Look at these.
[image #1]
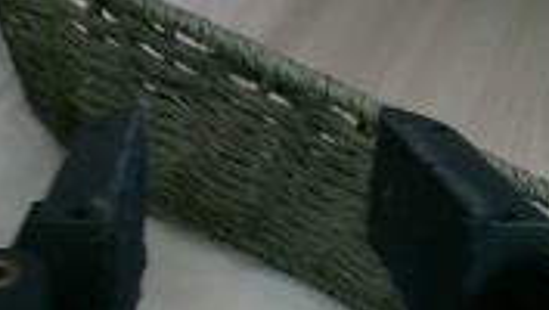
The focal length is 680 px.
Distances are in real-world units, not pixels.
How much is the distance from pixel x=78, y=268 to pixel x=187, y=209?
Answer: 0.186 meters
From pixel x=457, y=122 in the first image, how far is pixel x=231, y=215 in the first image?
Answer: 0.125 meters
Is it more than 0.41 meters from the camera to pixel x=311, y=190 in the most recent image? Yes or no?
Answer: No
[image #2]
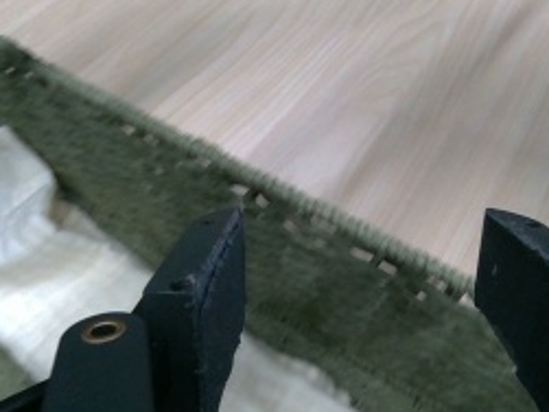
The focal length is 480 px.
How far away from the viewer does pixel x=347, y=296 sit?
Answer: 0.195 meters
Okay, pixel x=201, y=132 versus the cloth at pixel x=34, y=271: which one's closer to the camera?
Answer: The cloth at pixel x=34, y=271
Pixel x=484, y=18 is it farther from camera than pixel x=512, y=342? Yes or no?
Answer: Yes
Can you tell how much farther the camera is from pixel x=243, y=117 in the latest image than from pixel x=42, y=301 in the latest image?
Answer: 0.077 meters
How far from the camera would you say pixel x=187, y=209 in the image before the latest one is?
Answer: 0.258 meters
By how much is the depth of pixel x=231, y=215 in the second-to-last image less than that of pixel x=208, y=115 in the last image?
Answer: 0.101 meters
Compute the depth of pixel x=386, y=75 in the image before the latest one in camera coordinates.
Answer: 0.319 meters
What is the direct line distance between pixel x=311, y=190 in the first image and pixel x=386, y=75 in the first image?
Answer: 0.129 meters
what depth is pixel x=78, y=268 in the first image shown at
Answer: 0.072 meters
